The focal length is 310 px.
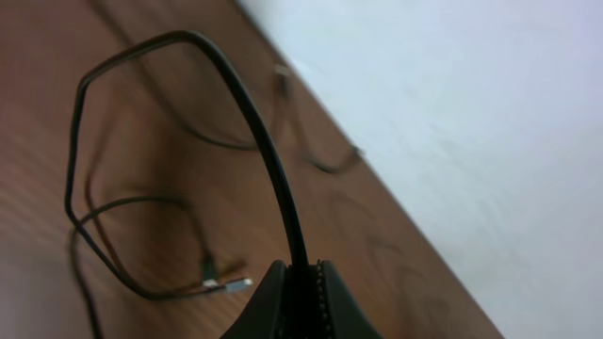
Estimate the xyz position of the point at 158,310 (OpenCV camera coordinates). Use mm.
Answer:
(-147, 143, 308)

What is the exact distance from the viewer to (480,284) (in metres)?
0.651

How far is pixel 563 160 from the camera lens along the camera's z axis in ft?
1.166

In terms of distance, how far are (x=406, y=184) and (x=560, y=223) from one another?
0.214 metres

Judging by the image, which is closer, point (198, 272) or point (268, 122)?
point (198, 272)

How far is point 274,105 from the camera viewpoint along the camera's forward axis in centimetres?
43.0

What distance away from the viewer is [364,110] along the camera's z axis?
1.454 ft

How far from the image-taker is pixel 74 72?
287 mm

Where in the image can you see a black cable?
(268, 160)

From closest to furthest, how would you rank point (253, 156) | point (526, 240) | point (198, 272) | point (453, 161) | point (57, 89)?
point (57, 89) → point (198, 272) → point (253, 156) → point (453, 161) → point (526, 240)

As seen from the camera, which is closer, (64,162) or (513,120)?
(64,162)

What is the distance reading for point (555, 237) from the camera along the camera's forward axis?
44.9 cm

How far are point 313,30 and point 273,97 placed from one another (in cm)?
10.2

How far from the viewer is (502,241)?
0.512m

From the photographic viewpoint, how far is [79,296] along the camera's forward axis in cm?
27.0

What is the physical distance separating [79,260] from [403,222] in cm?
50.7

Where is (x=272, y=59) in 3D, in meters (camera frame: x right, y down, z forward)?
(-0.044, -0.157, 0.436)

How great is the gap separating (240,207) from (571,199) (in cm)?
42.2
